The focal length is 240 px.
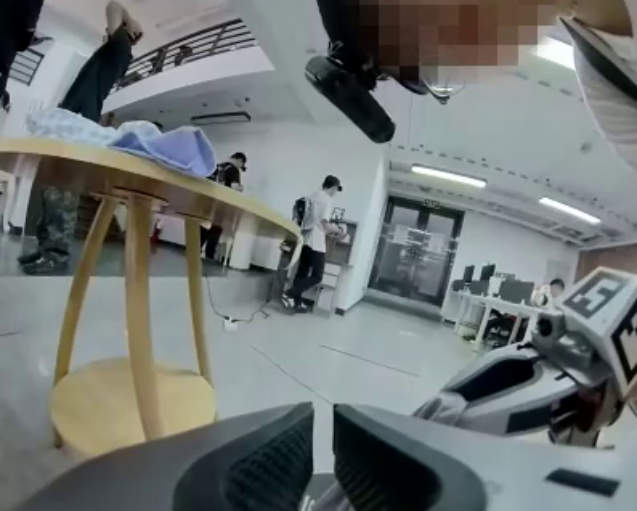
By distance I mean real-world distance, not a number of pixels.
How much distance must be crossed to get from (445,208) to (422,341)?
3.030m

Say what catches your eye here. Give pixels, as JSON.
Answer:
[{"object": "round table", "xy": [129, 175]}]

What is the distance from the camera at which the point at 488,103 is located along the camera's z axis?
2230 millimetres

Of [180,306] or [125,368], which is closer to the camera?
[125,368]

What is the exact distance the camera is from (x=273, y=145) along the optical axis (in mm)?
3787

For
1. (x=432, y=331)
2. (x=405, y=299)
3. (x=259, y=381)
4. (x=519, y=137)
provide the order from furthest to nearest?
(x=405, y=299) > (x=432, y=331) > (x=519, y=137) > (x=259, y=381)

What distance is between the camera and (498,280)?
2.880m

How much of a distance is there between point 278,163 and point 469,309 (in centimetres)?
407.3

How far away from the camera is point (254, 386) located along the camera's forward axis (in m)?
1.085

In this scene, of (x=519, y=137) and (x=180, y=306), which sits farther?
(x=519, y=137)

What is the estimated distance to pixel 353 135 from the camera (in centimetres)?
343.3

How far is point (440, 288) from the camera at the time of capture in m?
4.481

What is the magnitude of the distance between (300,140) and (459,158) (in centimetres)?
259.7

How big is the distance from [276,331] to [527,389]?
1.995 meters

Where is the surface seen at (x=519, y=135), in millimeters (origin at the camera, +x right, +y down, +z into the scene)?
(2567, -1620, 2479)

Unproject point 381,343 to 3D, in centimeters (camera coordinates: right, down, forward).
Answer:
(64.8, 89.5, 233.5)

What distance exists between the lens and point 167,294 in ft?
5.504

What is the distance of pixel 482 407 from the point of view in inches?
5.59
